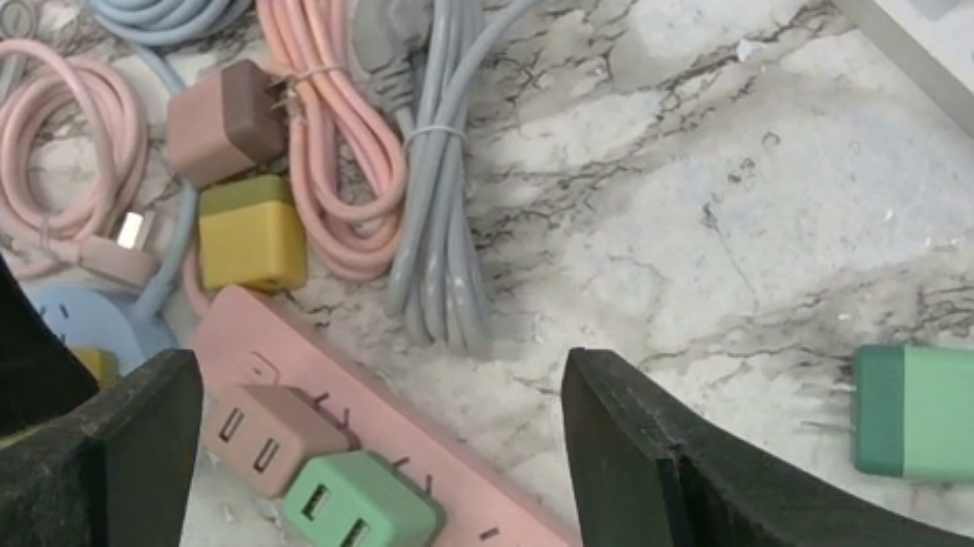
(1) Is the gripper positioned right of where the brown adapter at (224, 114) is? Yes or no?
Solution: Yes
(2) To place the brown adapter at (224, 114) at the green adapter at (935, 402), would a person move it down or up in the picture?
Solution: Down
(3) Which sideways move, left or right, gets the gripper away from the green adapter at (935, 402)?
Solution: Left
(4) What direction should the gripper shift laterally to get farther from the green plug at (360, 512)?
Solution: Right
